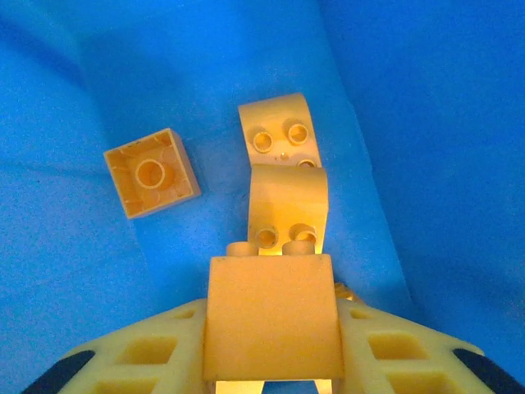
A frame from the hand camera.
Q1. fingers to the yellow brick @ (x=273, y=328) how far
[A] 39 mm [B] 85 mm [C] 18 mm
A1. [C] 18 mm

